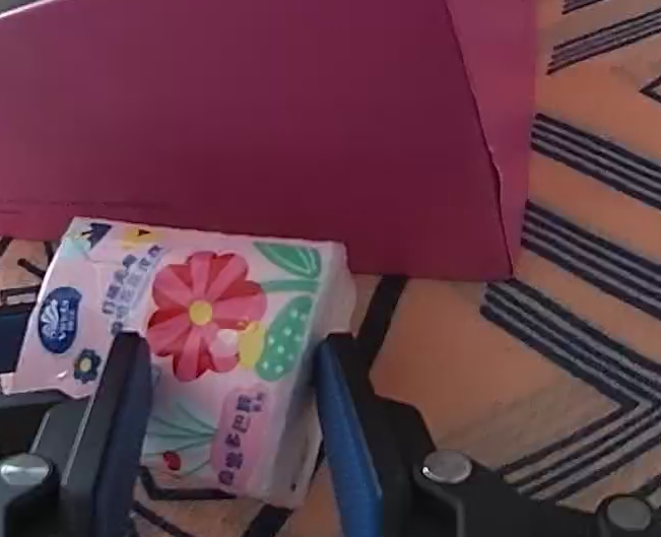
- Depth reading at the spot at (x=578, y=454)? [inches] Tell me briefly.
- The camera sees the spot at (x=578, y=454) at a depth of 5.3 inches.
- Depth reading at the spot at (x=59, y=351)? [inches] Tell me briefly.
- The estimated depth of the spot at (x=59, y=351) from the camera is 5.2 inches.
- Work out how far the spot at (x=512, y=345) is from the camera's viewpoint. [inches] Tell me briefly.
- Seen from the camera, the spot at (x=512, y=345) lies at a depth of 6.1 inches.
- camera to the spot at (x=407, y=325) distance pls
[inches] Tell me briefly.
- Measured from the camera, the spot at (x=407, y=325) is 6.7 inches away.
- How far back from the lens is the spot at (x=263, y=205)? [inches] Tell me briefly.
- The spot at (x=263, y=205) has a depth from the camera of 6.4 inches.
